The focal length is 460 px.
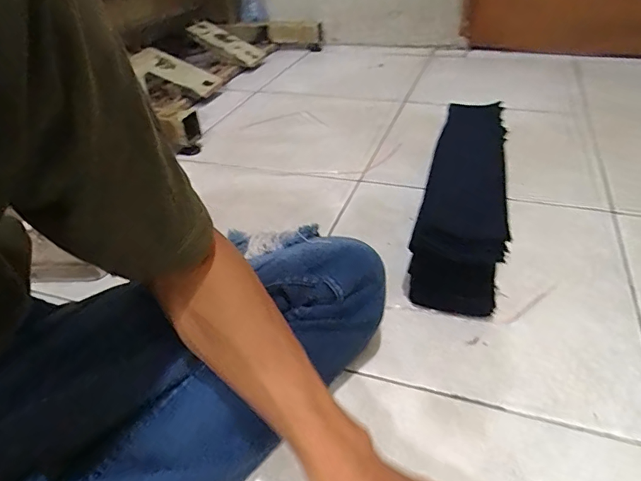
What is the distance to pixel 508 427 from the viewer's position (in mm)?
428

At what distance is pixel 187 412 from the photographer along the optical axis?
1.253 feet

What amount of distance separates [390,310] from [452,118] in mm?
445

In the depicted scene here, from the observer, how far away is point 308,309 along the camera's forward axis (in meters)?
0.43

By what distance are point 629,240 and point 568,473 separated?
381 mm

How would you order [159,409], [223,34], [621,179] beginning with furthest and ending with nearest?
[223,34] > [621,179] > [159,409]

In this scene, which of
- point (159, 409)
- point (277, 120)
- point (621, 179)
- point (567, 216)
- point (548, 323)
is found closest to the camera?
point (159, 409)

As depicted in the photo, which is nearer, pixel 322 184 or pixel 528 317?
pixel 528 317

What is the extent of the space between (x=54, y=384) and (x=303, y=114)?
2.821 feet

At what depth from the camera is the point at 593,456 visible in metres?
0.40

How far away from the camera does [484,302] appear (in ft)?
1.74

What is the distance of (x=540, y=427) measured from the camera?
1.403 ft

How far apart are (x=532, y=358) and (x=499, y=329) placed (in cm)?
4.5

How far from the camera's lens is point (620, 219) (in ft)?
2.20

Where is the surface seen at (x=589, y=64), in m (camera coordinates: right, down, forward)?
(0.717, -0.470, 1.232)

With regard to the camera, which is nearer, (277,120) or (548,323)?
(548,323)

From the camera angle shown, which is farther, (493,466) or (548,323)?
(548,323)

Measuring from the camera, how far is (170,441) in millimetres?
372

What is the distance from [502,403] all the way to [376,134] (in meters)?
0.66

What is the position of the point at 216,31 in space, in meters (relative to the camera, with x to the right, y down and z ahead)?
(-0.318, -0.640, 1.419)

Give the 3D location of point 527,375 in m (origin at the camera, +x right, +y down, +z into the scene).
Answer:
(0.211, 0.138, 0.471)

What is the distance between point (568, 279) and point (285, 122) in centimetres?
74.4

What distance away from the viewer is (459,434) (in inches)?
16.68
